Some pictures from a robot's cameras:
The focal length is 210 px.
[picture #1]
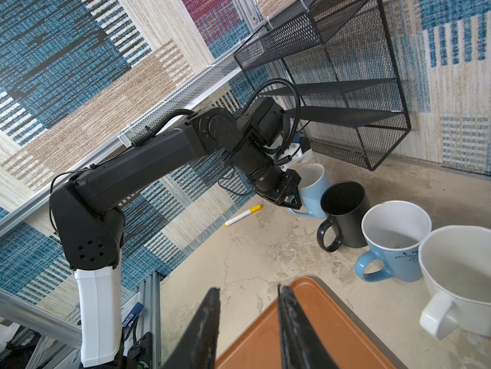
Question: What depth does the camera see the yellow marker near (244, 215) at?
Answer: Approximately 675 millimetres.

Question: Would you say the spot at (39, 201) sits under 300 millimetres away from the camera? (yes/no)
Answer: No.

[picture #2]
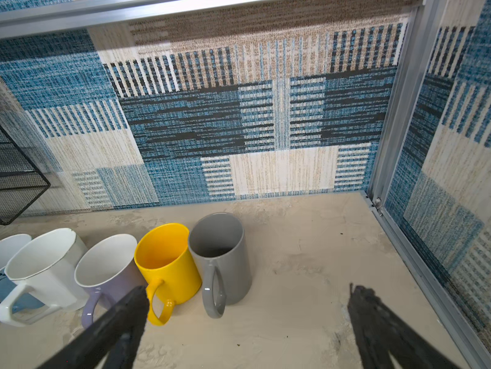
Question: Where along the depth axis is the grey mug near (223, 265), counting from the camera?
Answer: Approximately 268 millimetres.

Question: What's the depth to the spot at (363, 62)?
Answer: Approximately 377 millimetres.

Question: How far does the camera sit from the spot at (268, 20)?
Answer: Approximately 350 millimetres.

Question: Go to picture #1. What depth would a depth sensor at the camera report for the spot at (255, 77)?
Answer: Approximately 695 millimetres.

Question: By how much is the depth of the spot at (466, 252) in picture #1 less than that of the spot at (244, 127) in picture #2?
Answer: 208 millimetres.

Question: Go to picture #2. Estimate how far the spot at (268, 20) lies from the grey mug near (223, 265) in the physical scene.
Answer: Approximately 375 millimetres.

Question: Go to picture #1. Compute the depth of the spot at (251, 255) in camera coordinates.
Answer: Approximately 546 millimetres.

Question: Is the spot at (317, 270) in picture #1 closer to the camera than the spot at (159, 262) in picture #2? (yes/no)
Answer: No.

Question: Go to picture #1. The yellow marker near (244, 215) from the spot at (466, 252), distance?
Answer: Approximately 508 millimetres.

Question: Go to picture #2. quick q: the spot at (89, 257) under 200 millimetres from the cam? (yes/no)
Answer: No.

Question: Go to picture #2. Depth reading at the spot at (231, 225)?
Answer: Approximately 323 millimetres.

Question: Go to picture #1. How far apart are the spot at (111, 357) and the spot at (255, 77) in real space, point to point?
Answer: Approximately 748 millimetres.

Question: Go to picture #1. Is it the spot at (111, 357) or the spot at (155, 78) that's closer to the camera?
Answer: The spot at (111, 357).

